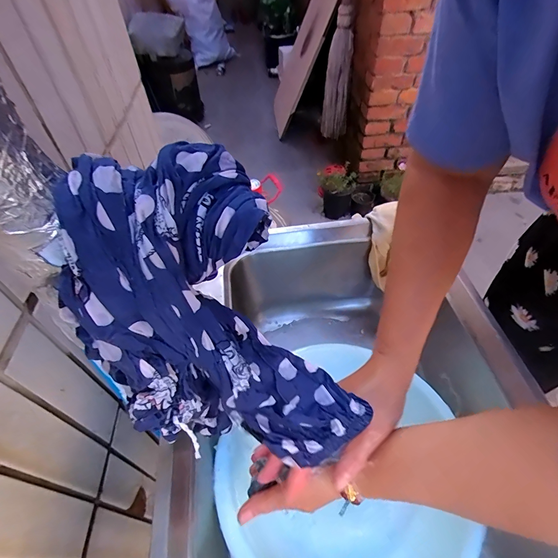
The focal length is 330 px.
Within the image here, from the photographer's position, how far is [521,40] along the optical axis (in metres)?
0.201

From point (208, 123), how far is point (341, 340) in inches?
90.94

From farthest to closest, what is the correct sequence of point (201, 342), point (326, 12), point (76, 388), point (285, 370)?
point (326, 12), point (76, 388), point (285, 370), point (201, 342)

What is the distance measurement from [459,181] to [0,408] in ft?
1.619

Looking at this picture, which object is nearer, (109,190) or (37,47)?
(109,190)

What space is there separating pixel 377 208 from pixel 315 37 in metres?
1.696

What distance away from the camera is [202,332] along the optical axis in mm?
189

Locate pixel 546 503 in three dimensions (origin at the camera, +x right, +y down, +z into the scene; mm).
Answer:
(171, 143, 213)

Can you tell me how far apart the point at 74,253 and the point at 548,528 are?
0.319m

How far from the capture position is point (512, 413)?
0.845 ft

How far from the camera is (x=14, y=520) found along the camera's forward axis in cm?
31.5

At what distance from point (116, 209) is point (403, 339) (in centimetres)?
29.0

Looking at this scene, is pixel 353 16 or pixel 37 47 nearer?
pixel 37 47

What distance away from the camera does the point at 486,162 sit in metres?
0.326

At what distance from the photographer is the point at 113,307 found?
0.167 m

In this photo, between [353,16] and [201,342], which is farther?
[353,16]

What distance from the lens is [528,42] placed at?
199mm

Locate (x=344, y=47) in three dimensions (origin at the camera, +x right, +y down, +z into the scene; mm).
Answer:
(290, -1032, 1485)

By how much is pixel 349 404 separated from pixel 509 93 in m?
0.257

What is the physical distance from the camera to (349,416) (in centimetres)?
27.7

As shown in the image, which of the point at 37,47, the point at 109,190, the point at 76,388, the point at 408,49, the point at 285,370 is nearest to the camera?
the point at 109,190

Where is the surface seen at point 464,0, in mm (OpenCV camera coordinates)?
(122, -184, 220)

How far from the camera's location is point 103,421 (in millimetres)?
486
